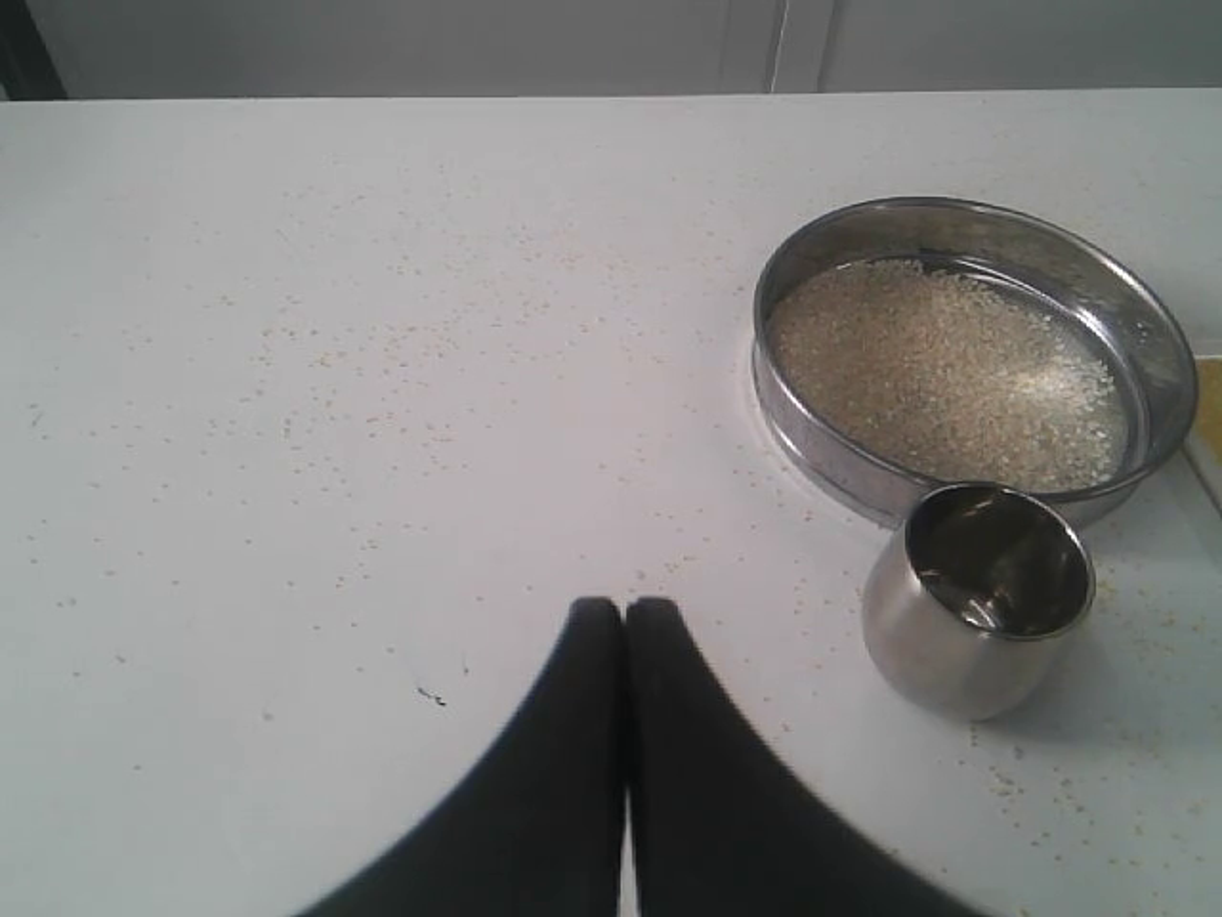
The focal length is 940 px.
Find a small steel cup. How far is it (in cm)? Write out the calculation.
Location: (982, 583)
Endpoints: (906, 696), (1039, 502)
Span in pixels = sqrt((1039 - 906)^2 + (696 - 502)^2) = 235 px
Physical span: about 9.0 cm
Depth = focal length * physical span / span in pixels = 940 * 9.0 / 235 = 36.0 cm
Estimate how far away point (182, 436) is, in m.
0.46
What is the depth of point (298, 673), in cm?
38.0
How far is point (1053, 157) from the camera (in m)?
0.63
